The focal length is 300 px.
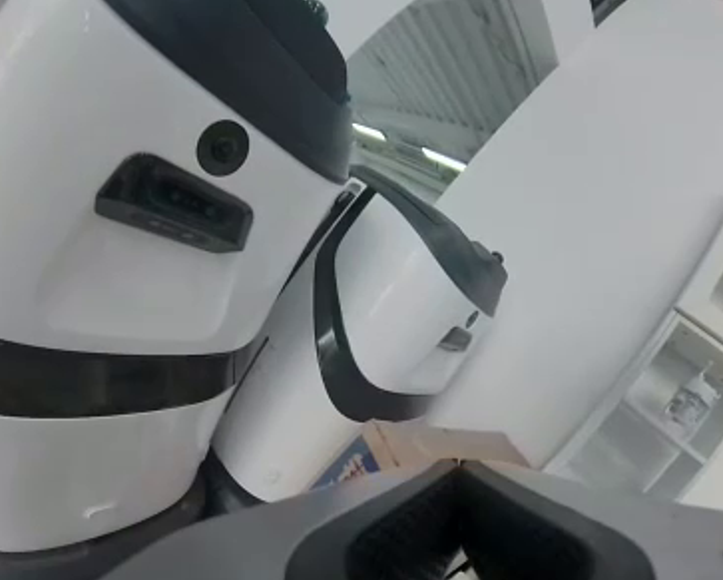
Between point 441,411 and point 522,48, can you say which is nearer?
point 441,411

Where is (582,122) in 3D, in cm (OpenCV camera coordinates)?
(95.5, -82.0, 105.4)

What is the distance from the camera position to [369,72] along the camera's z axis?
379.7 cm

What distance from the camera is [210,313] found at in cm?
40.4

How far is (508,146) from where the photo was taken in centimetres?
130.3

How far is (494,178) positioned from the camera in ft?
4.221

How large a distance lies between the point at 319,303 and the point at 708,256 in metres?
0.968

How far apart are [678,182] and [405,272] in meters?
1.098

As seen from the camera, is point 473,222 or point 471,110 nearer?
point 473,222

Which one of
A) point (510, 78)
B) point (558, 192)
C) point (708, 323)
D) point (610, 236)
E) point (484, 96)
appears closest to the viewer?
point (708, 323)

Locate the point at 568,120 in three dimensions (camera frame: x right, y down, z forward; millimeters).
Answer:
(918, -849, 1112)

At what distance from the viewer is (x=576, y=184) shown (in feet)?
3.216

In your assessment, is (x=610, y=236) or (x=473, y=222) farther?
(x=473, y=222)

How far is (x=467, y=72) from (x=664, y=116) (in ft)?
6.669

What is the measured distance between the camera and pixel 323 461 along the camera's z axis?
68.1 cm

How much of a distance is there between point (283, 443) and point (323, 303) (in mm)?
331

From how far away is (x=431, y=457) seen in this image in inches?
19.08

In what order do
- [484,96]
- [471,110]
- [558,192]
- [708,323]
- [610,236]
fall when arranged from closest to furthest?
[708,323]
[610,236]
[558,192]
[484,96]
[471,110]

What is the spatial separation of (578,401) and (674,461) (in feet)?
1.139

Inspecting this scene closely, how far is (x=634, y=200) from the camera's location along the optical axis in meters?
0.790

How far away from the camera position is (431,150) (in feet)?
13.860

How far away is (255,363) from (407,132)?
15.688ft

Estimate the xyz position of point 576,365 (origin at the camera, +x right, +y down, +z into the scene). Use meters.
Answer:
(0.673, 0.241, 0.772)
